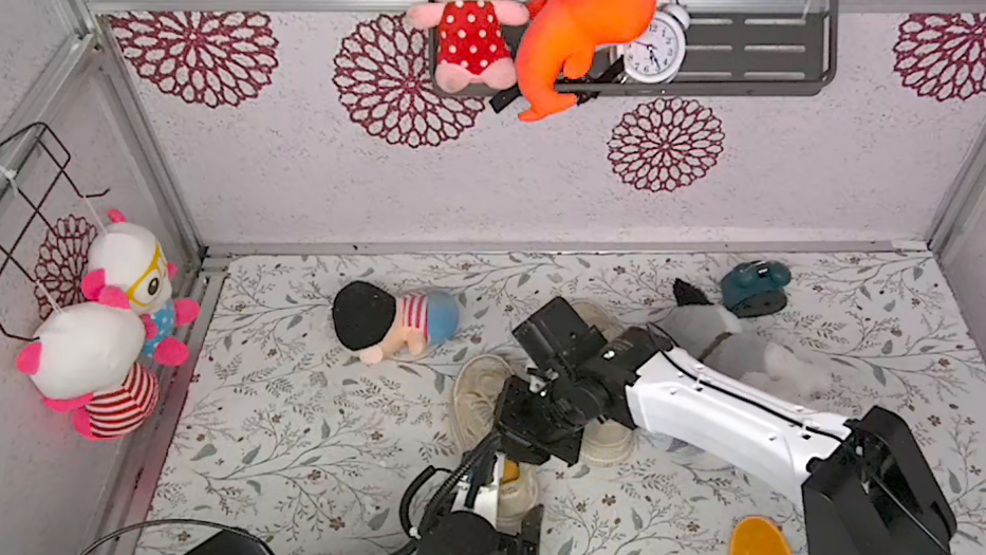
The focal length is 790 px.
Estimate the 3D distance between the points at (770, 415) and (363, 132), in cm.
76.3
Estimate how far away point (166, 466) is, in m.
0.995
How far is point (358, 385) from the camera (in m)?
1.076
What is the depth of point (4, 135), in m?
0.825
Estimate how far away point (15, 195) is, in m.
0.803
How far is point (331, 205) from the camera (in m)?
1.214
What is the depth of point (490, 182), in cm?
120.1
